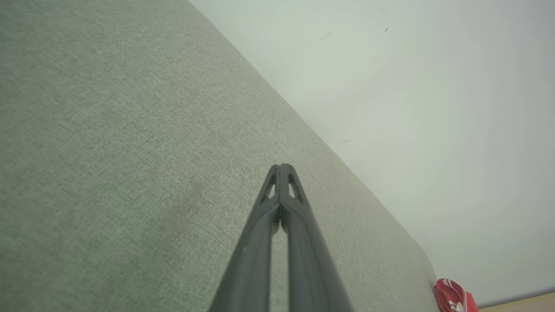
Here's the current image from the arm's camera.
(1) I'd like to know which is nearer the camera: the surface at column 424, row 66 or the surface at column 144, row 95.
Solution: surface at column 144, row 95
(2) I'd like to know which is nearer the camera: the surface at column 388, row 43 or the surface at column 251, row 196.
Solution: surface at column 251, row 196
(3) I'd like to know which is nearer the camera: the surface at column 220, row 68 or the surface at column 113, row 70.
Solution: surface at column 113, row 70
